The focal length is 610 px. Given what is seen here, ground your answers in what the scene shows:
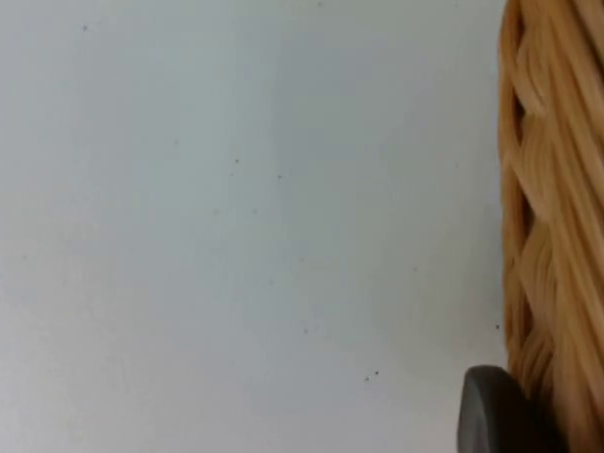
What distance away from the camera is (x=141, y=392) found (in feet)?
0.457

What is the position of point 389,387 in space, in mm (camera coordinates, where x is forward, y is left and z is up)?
(145, -21, -38)

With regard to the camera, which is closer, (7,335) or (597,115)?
(597,115)

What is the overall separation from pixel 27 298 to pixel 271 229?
56 millimetres

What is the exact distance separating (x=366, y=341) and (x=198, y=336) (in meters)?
0.039

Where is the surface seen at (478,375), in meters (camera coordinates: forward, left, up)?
(0.111, -0.032, -0.027)

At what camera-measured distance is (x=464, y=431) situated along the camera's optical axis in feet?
0.375

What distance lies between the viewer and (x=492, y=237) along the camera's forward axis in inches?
5.70

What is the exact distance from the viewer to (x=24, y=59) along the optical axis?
0.449ft

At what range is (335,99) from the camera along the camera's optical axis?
14.3 cm

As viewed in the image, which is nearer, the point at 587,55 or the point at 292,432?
the point at 587,55

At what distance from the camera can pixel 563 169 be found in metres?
0.083

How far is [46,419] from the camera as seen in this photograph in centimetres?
13.7

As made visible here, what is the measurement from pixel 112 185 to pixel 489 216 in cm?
8.8

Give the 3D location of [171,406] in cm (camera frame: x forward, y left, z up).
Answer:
(14.0, 3.0, -4.1)

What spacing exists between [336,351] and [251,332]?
0.020 m

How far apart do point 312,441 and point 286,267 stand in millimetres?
41

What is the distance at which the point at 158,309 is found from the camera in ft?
0.458

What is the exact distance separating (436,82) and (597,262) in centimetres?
7.5

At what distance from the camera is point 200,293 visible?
14.1 cm
